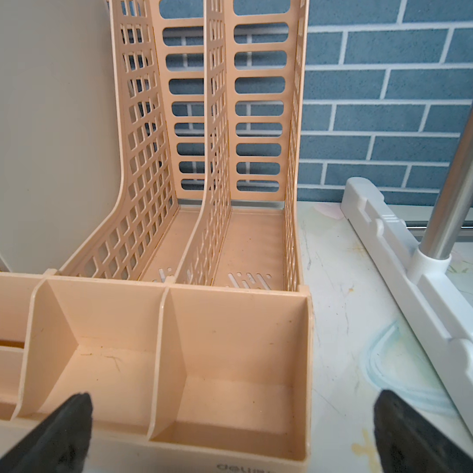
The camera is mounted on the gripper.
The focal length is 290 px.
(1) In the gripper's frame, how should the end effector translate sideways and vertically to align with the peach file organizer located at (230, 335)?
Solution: Move the gripper 1 millimetre to the left and 51 millimetres down.
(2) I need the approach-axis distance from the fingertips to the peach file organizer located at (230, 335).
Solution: Estimated 74 millimetres.
